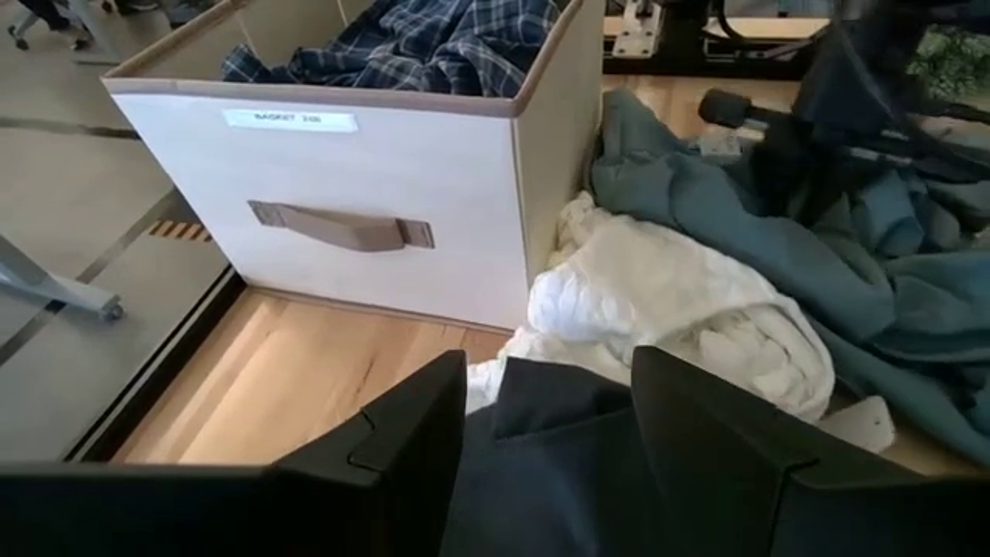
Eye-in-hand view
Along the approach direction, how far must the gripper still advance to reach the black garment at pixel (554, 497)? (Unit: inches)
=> 4.9 in
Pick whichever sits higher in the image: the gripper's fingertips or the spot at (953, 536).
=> the gripper's fingertips
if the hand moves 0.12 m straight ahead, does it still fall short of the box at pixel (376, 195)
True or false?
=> true
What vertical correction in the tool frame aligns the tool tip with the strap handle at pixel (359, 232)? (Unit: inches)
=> 1.2 in down
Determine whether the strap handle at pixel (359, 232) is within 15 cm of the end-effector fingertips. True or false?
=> false
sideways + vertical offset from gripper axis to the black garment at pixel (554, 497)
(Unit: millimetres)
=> 21 mm to the right, 152 mm down
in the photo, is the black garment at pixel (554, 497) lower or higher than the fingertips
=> lower
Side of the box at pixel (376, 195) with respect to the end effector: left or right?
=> left
